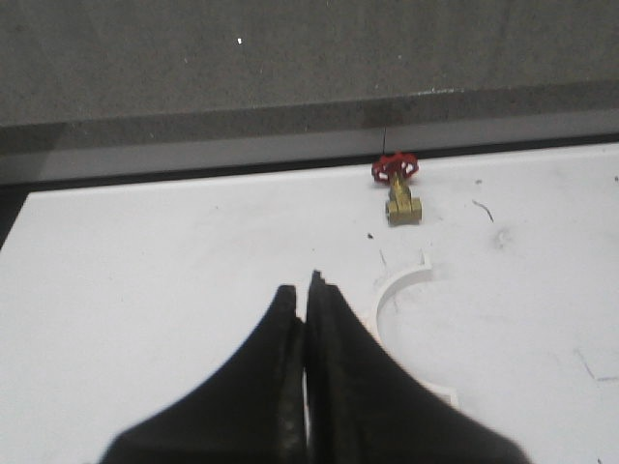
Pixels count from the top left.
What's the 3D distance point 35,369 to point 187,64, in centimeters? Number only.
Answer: 36.1
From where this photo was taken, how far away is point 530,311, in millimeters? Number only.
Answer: 413
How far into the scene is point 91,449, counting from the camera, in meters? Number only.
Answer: 0.358
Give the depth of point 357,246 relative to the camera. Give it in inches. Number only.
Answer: 18.8
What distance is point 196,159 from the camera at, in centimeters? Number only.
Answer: 55.4
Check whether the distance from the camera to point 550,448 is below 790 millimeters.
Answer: Yes.
